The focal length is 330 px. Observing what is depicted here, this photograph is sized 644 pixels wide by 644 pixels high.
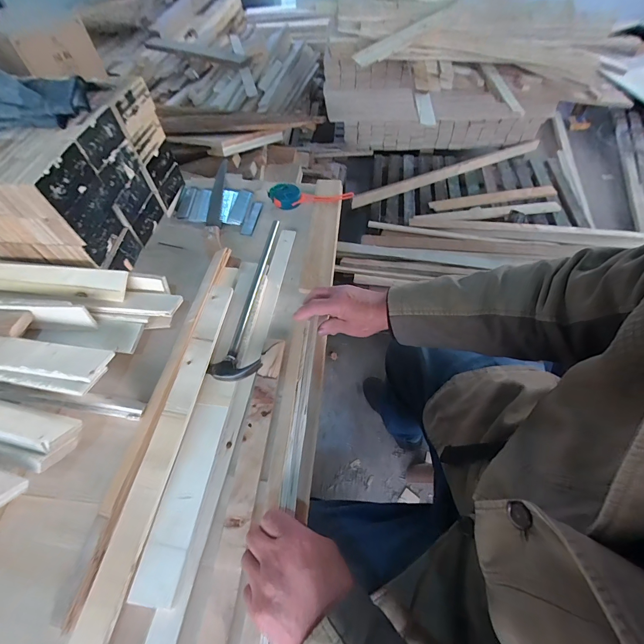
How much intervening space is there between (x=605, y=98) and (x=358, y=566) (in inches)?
91.78

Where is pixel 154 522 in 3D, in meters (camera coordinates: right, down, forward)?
(-0.203, 0.243, 0.395)

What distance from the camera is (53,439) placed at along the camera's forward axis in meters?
0.399

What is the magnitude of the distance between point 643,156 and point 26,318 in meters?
2.960

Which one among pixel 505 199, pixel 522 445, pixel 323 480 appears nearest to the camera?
pixel 522 445

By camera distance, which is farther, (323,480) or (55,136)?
(323,480)

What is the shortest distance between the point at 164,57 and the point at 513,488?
2627mm

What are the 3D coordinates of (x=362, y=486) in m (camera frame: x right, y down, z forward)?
(0.121, 0.493, 0.980)

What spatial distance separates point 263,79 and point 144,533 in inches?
81.91

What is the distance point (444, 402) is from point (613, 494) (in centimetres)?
37.8

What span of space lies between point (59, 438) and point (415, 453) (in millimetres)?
895

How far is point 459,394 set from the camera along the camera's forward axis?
1.815 ft

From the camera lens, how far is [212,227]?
712 mm

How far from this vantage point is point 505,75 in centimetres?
144.0

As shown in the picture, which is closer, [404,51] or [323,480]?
[323,480]

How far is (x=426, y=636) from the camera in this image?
36.8cm

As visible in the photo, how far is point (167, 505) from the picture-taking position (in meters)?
0.407

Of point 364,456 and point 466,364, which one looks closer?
point 466,364

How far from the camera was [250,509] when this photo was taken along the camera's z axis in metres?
0.426

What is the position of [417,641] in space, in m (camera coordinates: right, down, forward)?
(0.109, 0.366, 0.373)

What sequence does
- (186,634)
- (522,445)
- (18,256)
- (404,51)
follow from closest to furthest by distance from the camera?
(522,445) < (186,634) < (18,256) < (404,51)

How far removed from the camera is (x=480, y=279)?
0.450m

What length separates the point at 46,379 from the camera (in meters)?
0.453
